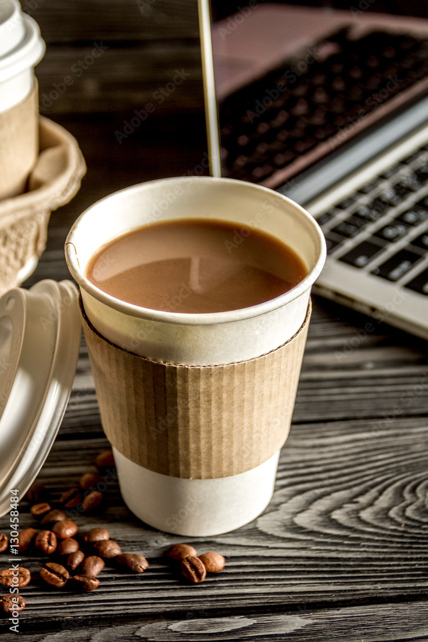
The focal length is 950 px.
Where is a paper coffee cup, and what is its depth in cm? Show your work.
Position in the image: (196, 362)
Endpoints: (196, 177), (196, 534)
Apparent span = 534 - 177 = 357 px
Physical span ≈ 12.0 cm
Depth = focal length × physical span / apparent span = 950 × 12.0 / 357 = 31.9 cm
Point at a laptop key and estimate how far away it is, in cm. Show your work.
Position in the image: (397, 265)
Endpoints: (376, 275), (419, 254)
Apparent span = √((419 - 376)² + (275 - 254)²) = 48 px
Physical span ≈ 2.2 cm
Depth = focal length × physical span / apparent span = 950 × 2.2 / 48 = 43.5 cm
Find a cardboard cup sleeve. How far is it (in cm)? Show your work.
Position in the image: (196, 408)
Endpoints: (99, 404), (292, 410)
Apparent span = √((292 - 99)² + (410 - 404)²) = 193 px
Physical span ≈ 6.4 cm
Depth = focal length × physical span / apparent span = 950 × 6.4 / 193 = 31.5 cm
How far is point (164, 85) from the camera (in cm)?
61.4
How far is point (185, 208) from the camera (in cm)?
34.9
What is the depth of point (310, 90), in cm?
48.1
